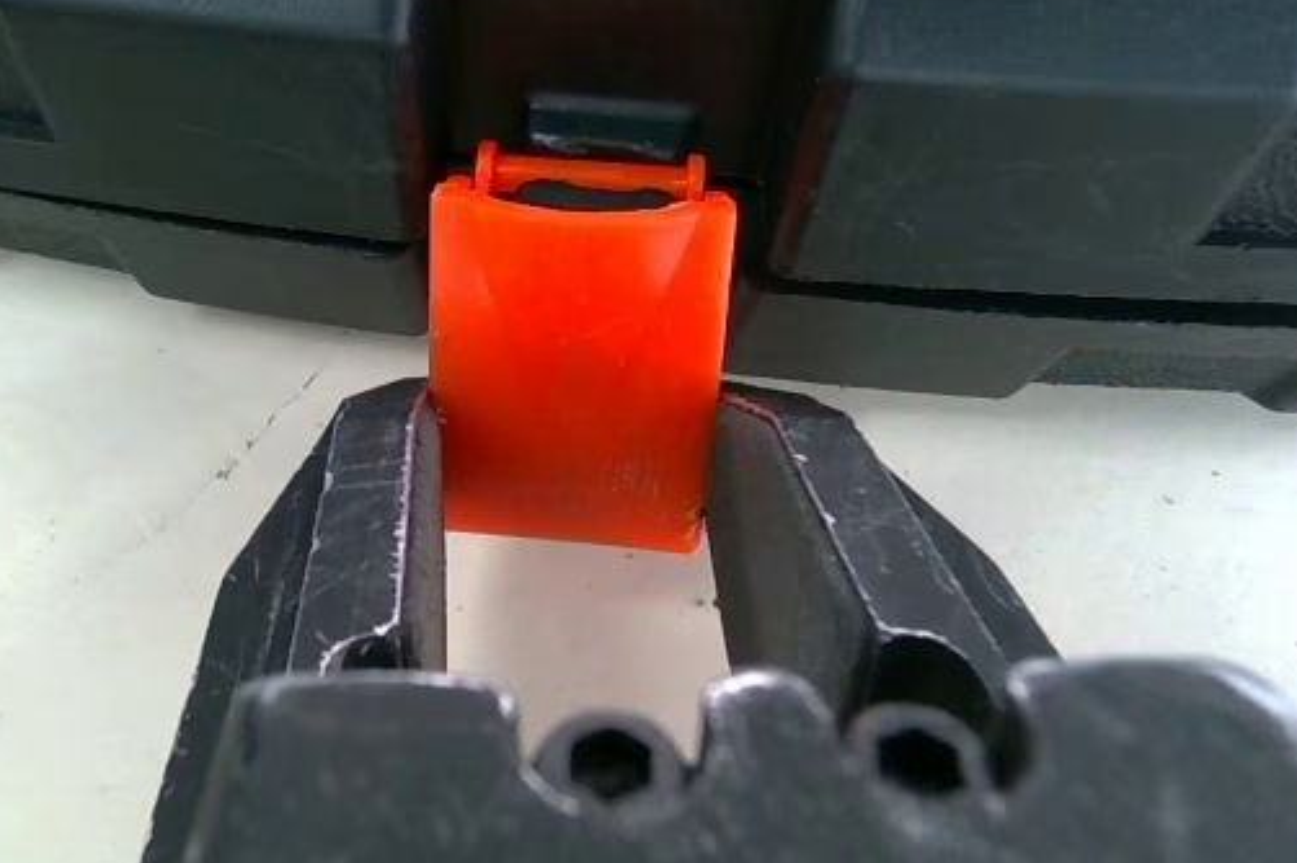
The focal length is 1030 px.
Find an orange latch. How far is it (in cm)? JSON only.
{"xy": [574, 321], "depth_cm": 8.9}
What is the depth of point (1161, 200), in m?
0.09
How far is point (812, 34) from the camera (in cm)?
8.3
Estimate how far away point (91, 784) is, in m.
0.11
